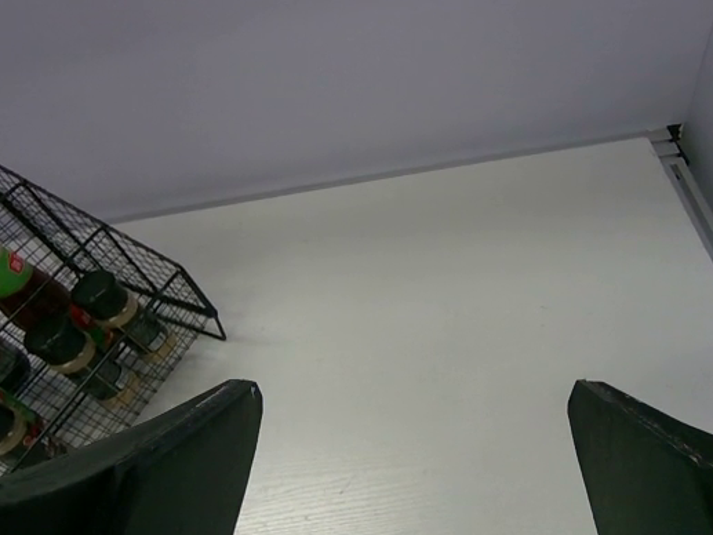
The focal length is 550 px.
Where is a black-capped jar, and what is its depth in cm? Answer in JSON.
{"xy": [115, 308], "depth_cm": 47.4}
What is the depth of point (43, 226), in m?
0.61
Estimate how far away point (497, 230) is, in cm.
61.7
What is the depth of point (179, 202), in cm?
76.4
